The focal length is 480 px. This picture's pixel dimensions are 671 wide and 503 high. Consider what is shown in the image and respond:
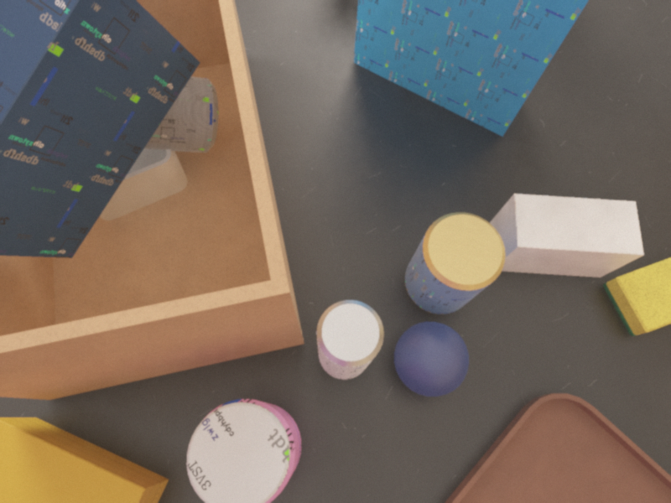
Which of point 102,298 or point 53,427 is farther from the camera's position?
point 102,298

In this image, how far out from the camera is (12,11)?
0.299 m

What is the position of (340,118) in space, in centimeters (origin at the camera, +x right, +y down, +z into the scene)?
(0.6, -16.5, 59.8)

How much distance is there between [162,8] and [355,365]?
1.413 ft

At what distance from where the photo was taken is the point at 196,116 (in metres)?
0.482

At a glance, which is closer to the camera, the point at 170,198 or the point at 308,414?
the point at 308,414

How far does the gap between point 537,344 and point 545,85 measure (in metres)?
0.334

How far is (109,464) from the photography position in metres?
0.428

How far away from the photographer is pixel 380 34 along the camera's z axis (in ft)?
1.832

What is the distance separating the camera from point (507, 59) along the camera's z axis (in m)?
0.493

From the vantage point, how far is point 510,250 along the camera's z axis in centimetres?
48.3

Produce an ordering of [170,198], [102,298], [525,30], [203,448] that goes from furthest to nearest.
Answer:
[170,198]
[102,298]
[525,30]
[203,448]

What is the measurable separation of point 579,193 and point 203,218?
0.440 metres

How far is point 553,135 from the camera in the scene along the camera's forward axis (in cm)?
59.7

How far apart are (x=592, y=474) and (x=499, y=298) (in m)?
0.188

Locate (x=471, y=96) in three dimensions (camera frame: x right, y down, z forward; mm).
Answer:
(159, -181, 565)

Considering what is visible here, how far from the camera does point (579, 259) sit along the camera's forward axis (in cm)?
48.6

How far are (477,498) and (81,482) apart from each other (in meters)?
0.354

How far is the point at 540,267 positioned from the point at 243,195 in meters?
0.339

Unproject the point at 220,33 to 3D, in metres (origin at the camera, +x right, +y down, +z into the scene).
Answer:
(-0.136, -0.258, 0.570)

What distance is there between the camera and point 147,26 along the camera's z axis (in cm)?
35.0

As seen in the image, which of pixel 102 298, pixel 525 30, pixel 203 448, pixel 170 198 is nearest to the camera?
pixel 203 448
